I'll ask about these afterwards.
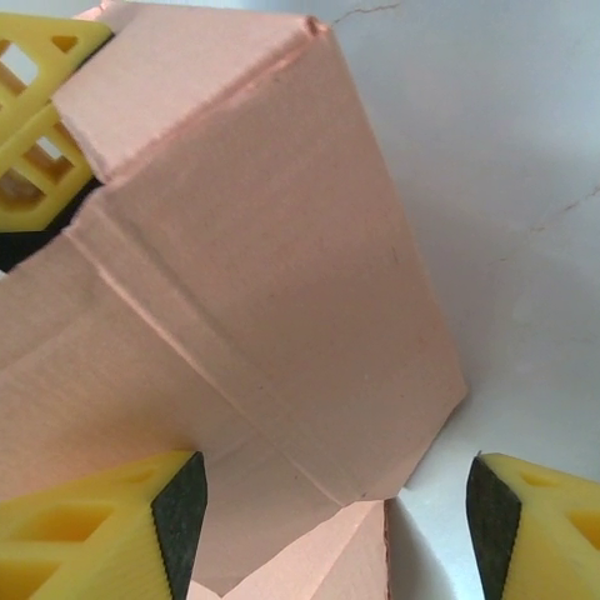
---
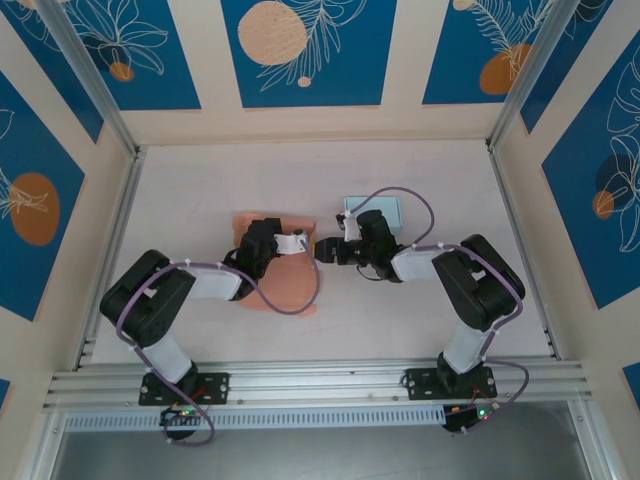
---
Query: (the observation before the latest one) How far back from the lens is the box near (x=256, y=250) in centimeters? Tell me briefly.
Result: Its depth is about 7.7cm.
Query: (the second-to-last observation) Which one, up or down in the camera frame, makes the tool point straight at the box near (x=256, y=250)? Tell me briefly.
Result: It has to go up to point at the box near (x=256, y=250).
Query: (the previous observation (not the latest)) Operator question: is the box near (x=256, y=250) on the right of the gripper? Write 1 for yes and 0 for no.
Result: 0
